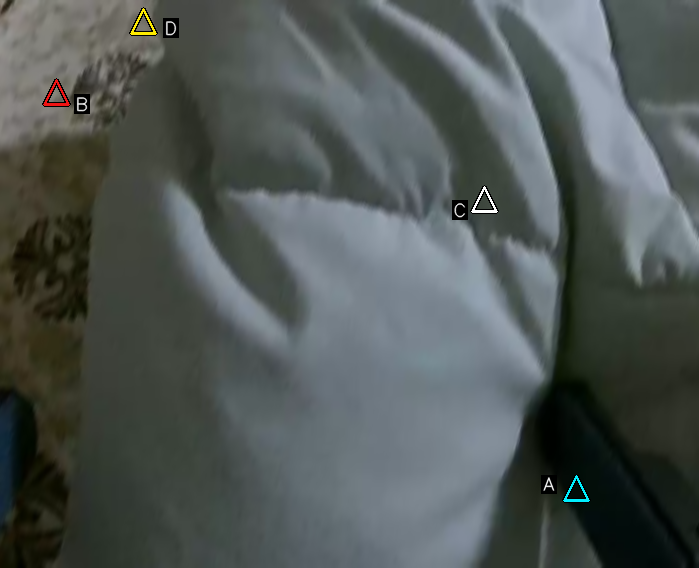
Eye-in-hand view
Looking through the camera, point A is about ten centimetres away.
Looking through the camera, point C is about eleven centimetres away.
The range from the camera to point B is twenty-nine centimetres.
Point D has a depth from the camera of thirty-three centimetres.
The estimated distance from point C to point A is six centimetres.
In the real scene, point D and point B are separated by eight centimetres, point to point.
